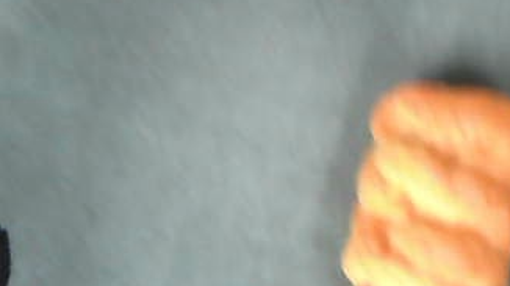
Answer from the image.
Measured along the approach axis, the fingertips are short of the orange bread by 9.2 cm.
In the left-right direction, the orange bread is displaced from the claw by 5.6 cm right.
